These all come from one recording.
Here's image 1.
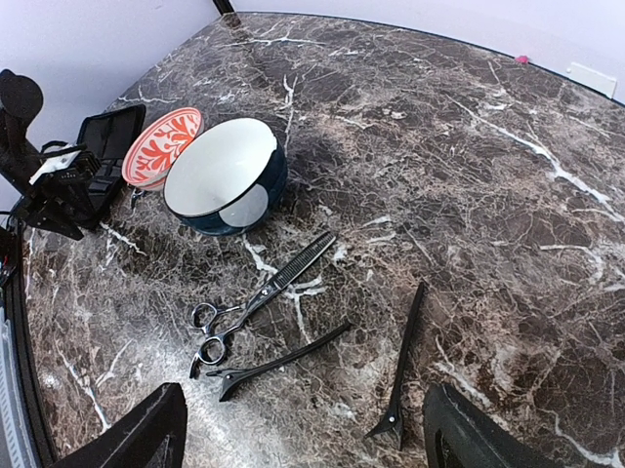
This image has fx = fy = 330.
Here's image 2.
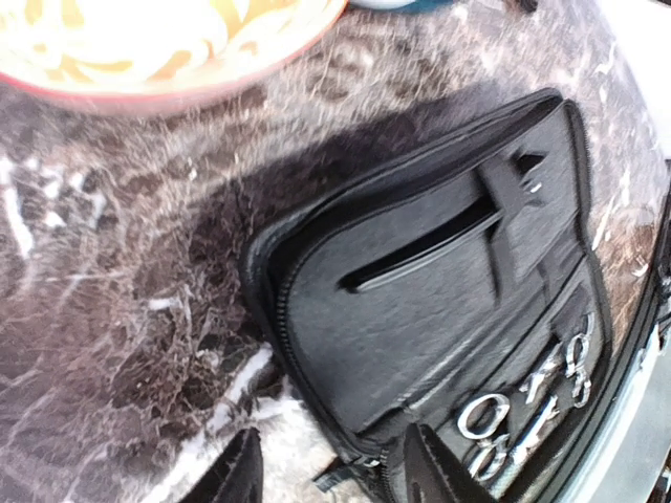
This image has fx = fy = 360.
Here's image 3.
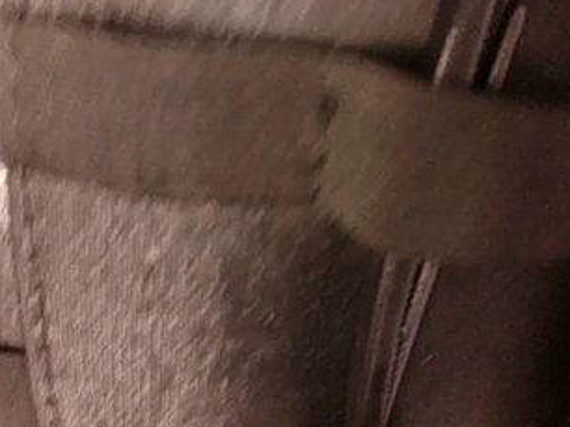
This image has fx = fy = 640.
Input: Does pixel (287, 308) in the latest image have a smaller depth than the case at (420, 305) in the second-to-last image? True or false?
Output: true
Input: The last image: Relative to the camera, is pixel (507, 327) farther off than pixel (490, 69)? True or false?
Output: true
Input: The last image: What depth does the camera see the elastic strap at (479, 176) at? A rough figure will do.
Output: 66 mm
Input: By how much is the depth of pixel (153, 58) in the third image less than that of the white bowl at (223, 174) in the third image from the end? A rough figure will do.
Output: 252 mm
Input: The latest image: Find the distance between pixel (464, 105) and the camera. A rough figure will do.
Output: 62 mm
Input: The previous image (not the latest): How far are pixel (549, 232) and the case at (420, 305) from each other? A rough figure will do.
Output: 115 mm
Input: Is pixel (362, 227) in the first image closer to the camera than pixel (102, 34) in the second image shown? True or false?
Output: false
